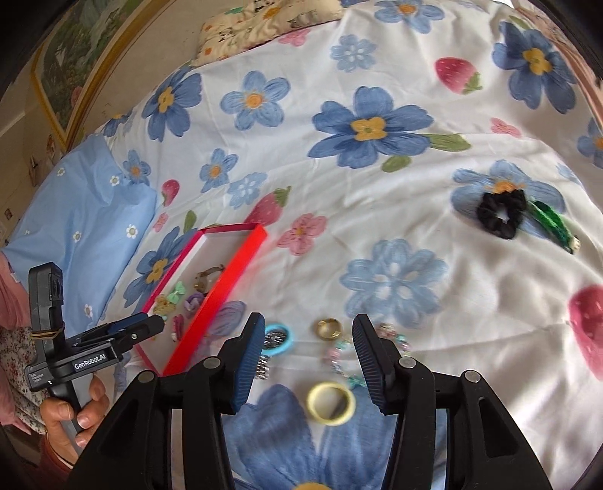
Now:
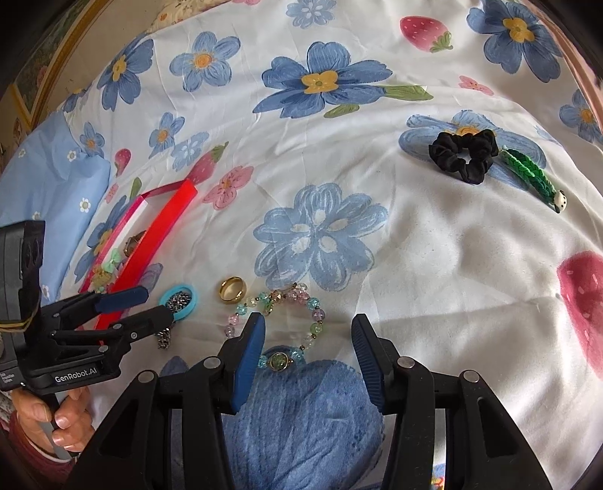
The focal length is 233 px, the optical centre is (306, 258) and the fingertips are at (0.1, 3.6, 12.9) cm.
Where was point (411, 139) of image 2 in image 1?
[460, 197]
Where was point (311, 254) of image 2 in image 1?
[393, 300]
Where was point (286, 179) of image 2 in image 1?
[361, 233]
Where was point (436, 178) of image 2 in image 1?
[482, 236]
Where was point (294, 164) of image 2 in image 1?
[365, 219]
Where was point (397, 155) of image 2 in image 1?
[451, 215]
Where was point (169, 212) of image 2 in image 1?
[244, 252]
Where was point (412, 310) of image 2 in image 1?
[468, 340]
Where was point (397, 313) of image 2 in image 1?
[458, 342]
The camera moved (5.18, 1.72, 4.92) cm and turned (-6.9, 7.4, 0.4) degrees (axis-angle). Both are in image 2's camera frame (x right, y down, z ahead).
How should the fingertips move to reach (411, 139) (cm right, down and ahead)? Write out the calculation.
Same point in image 1: (460, 197)
Lens distortion: too large to triangulate
Estimated depth ≈ 19.9 cm
Right of the camera ≈ 10.9 cm
Down from the camera ≈ -12.3 cm
From the fingertips = (right, down, depth) - fingertips = (10.9, -12.3, 19.9) - (0.1, 3.6, 12.9) = (10.8, -15.9, 7.0) cm
Between the fingers? no
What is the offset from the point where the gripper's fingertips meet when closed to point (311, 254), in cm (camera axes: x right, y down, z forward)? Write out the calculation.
Same point in image 1: (393, 300)
Lens distortion: too large to triangulate
Estimated depth ≈ 17.2 cm
Right of the camera = (x - centre x) * depth / focal length = (311 - 306) * 17.2 / 233 = 0.4 cm
Down from the camera = (y - centre y) * depth / focal length = (254 - 258) * 17.2 / 233 = -0.3 cm
From the fingertips = (right, down, depth) - fingertips = (0.4, -0.3, 17.2) - (0.1, 3.6, 12.9) = (0.3, -3.9, 4.3) cm
Between the fingers? no
